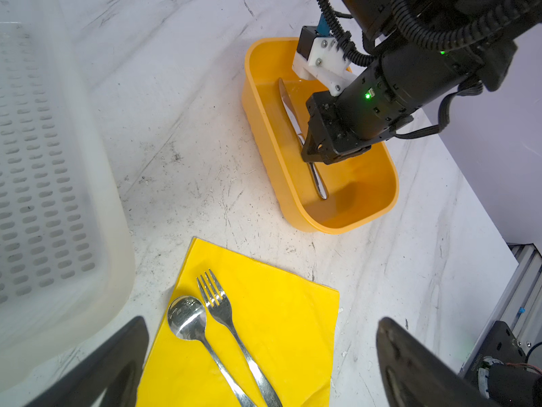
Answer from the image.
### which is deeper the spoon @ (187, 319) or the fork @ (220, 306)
The fork

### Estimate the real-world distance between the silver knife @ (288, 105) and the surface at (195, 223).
0.215 m

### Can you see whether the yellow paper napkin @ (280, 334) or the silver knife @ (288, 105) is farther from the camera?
The silver knife

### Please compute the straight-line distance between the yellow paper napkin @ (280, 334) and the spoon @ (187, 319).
0.109 m

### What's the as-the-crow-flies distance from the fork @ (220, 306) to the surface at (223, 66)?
0.304 m

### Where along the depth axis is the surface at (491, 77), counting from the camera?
0.151 m

